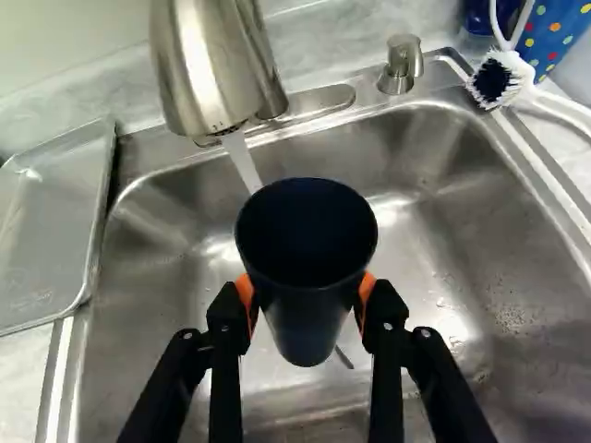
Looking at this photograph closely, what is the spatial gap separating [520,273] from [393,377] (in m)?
0.296

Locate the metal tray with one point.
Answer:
[46,231]

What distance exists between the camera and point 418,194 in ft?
1.436

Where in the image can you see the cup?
(308, 323)

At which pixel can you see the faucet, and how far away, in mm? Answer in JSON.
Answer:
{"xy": [199, 68], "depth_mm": 93}

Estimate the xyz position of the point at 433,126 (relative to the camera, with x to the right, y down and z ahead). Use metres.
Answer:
(0.195, -0.156, 0.330)

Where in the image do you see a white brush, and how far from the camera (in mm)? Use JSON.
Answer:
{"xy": [502, 81], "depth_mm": 255}

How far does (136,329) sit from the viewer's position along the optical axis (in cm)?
30.3

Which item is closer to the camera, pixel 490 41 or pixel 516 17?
pixel 516 17

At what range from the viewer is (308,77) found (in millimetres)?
373

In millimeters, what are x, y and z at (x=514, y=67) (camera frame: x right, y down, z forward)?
(249, -192, 249)

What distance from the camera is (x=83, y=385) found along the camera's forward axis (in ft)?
0.759

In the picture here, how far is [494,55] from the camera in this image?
0.260 metres

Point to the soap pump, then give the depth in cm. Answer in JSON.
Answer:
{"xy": [401, 65], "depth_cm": 30.5}

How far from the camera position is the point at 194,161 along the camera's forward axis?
0.337 metres

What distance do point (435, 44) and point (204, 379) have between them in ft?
2.290

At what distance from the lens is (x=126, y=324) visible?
292 mm

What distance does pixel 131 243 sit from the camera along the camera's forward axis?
12.93 inches

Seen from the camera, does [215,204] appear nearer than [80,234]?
No

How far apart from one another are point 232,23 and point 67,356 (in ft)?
1.198

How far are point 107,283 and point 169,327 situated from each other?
123mm
